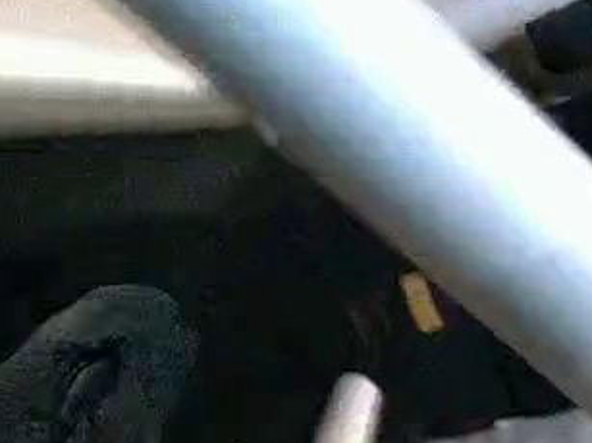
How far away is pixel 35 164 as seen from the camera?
0.30m

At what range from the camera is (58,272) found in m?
0.29

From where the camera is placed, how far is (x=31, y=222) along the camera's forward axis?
11.25 inches

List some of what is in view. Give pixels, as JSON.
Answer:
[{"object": "slanting leg", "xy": [392, 145]}]

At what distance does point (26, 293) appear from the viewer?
10.69 inches
